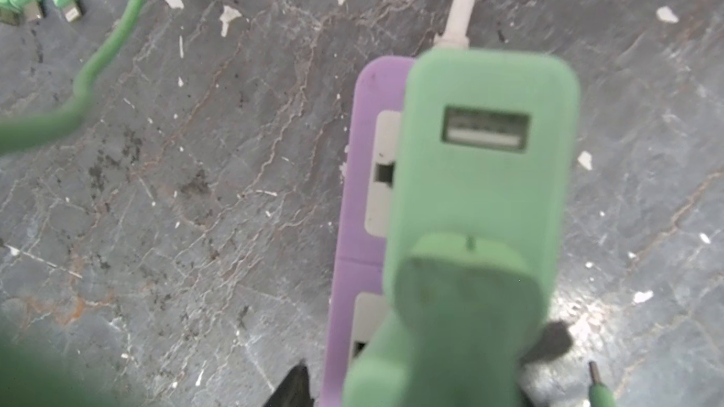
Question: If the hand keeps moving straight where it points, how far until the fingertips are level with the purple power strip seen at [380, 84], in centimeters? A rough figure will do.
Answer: approximately 4 centimeters

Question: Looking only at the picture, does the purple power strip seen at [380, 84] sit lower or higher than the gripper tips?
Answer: higher

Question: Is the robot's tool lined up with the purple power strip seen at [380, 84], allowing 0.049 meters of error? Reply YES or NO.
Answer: NO

